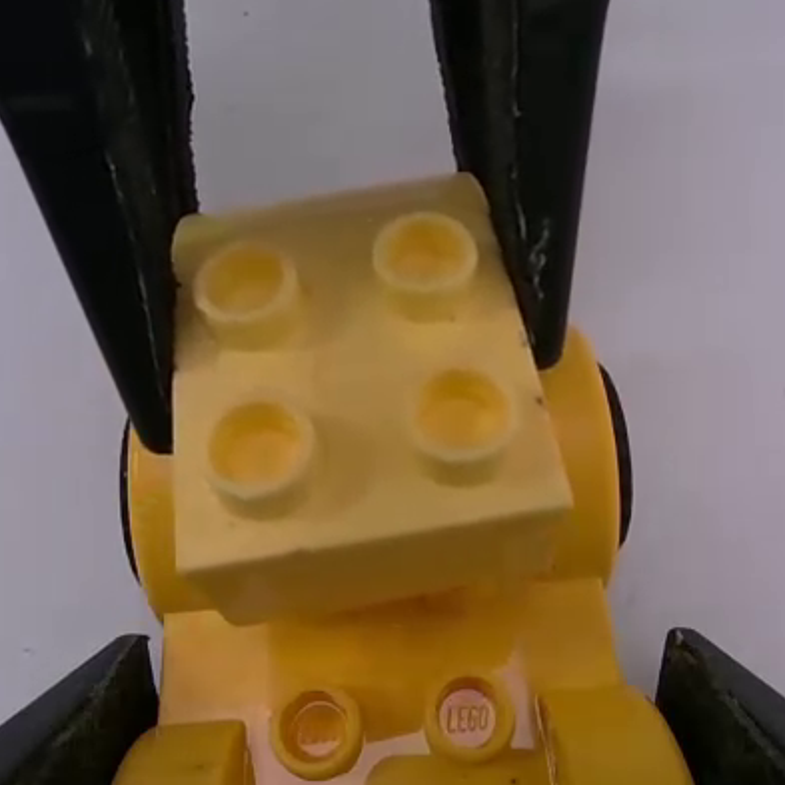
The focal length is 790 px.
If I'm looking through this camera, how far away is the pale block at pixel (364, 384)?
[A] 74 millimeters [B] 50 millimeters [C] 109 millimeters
[A]
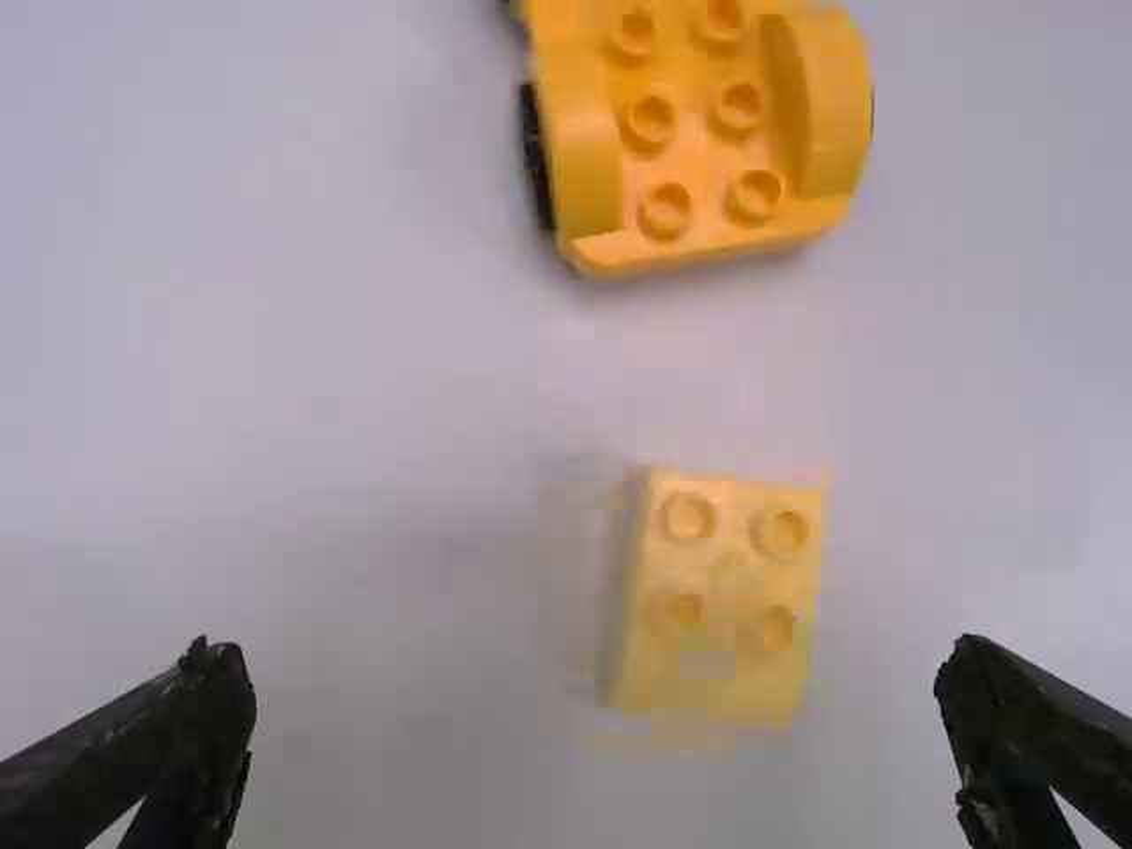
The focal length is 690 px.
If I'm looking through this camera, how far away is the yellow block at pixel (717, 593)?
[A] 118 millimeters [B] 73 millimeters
[A]
